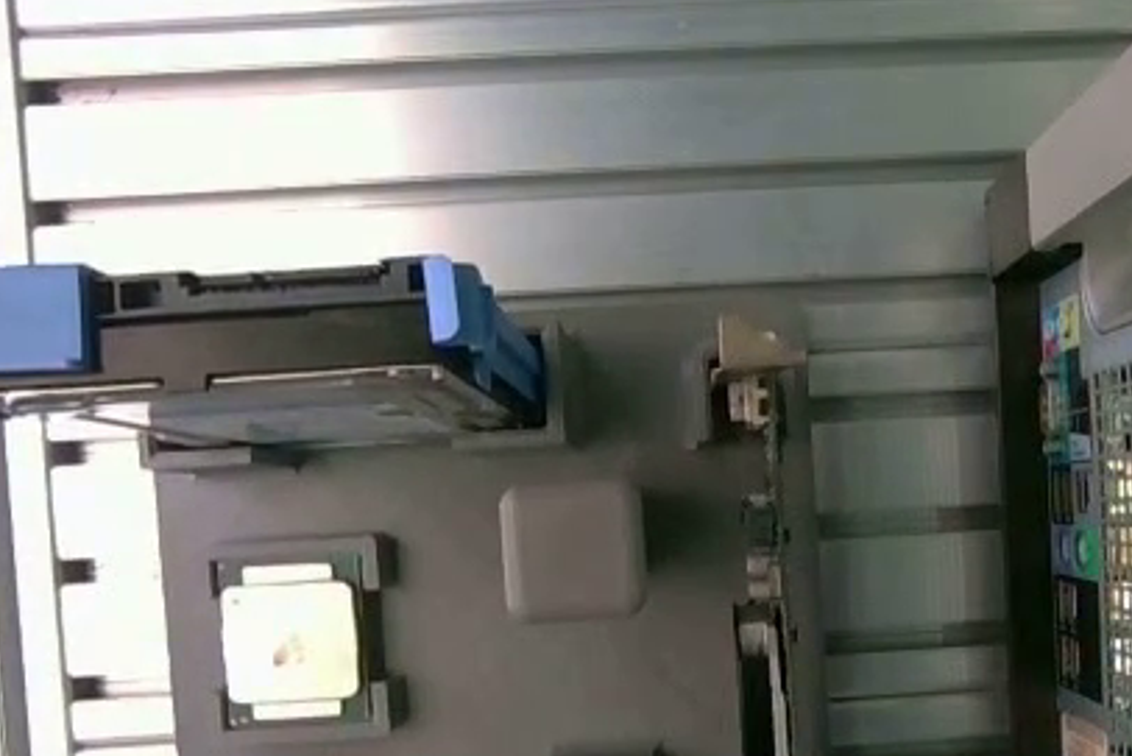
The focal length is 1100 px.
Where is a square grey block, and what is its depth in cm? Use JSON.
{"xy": [572, 537], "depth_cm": 22.6}
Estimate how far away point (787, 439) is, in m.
0.360
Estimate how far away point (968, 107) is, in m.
0.370
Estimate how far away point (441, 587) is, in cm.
36.5
